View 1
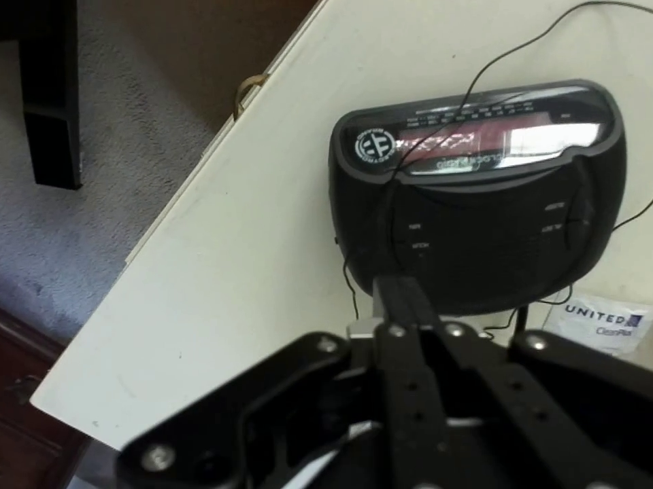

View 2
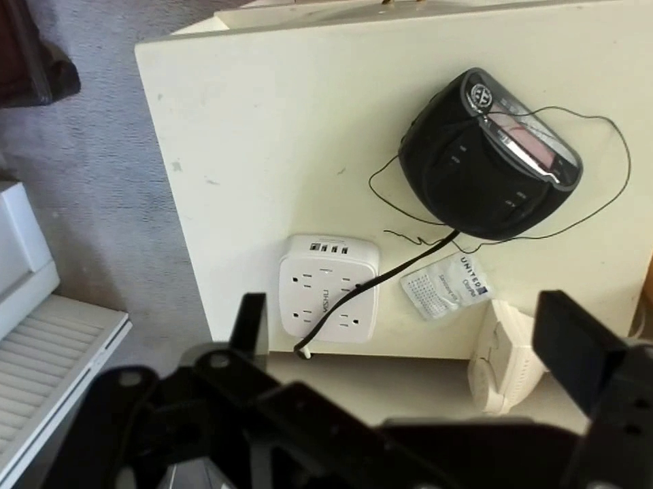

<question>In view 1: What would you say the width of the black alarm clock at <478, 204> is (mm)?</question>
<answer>~137 mm.</answer>
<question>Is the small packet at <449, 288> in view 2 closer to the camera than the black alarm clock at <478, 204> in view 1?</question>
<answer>No.</answer>
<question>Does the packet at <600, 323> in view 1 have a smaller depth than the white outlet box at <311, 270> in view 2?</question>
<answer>Yes.</answer>
